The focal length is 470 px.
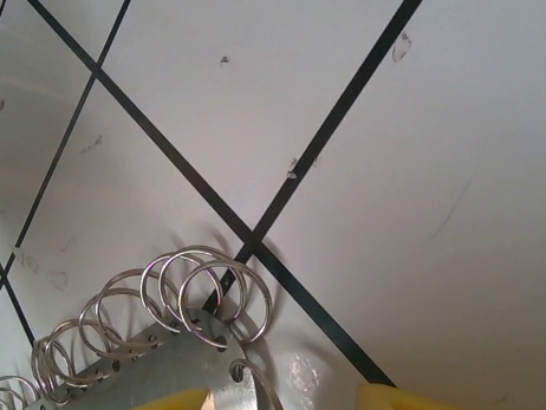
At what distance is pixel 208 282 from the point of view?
0.411ft

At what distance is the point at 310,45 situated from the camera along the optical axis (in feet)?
0.377

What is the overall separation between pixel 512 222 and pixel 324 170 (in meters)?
0.041

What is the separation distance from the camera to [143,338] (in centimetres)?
13.8

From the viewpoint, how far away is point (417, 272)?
0.091 m

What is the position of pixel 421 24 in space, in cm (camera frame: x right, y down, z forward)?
(3.0, -3.7, 9.8)

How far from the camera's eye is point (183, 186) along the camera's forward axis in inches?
5.36

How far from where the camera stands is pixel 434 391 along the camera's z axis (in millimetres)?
86

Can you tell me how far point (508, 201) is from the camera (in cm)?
8.3

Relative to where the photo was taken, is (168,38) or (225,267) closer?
(225,267)

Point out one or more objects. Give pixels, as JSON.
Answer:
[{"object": "rings", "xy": [192, 293]}]

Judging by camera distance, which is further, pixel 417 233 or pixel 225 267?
pixel 225 267

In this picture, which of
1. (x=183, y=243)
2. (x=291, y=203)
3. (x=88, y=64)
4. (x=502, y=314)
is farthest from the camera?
(x=88, y=64)

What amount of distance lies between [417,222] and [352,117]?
0.093ft

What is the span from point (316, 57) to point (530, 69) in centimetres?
4.7

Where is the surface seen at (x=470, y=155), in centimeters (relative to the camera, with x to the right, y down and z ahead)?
(3.7, -0.9, 8.8)

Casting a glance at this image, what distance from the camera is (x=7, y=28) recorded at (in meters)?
0.226

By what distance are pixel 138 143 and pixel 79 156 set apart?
0.035 meters
